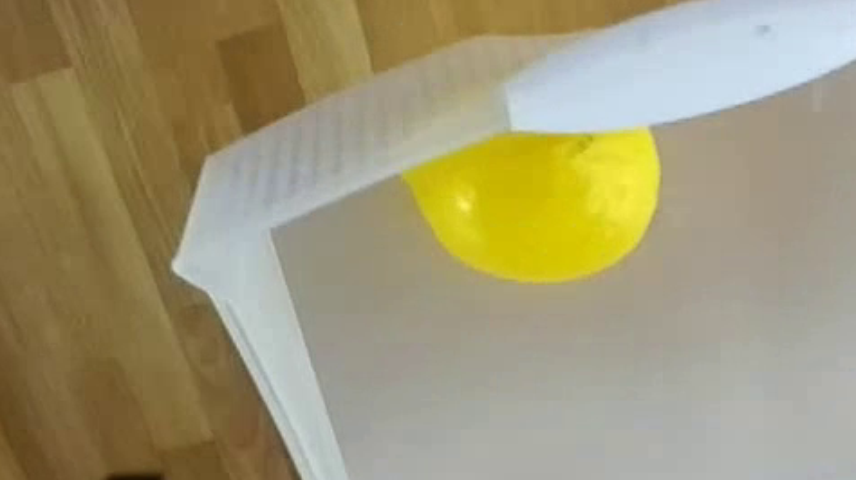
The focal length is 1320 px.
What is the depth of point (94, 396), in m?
0.58
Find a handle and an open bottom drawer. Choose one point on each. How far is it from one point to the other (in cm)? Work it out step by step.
Handle: at (705, 53), depth ≈ 28.6 cm
Open bottom drawer: at (847, 320), depth ≈ 39.7 cm
Gap across the image ≈ 9.5 cm
Depth gap = 39.7 − 28.6 = 11.1 cm
Straight-line distance = √(gap across the image² + depth gap²) = √(9.5² + 11.1²) = 14.6 cm
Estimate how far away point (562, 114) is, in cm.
29.4
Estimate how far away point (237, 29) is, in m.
0.50
